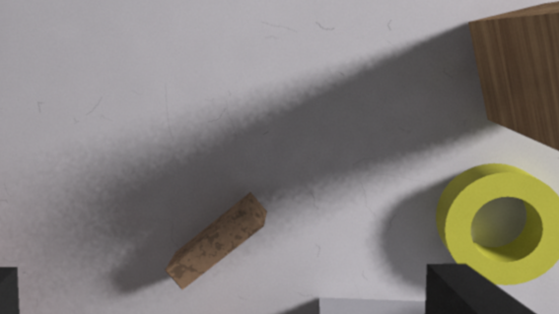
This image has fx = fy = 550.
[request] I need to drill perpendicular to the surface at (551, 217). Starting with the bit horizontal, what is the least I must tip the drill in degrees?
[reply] 90
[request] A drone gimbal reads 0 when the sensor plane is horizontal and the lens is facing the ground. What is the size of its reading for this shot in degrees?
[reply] 13
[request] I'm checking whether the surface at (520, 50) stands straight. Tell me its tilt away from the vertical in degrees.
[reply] 0
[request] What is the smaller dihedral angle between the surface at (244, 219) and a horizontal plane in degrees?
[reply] 0
